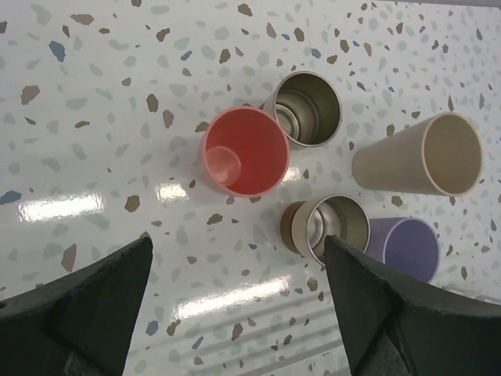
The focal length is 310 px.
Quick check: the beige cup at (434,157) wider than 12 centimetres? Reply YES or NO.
NO.

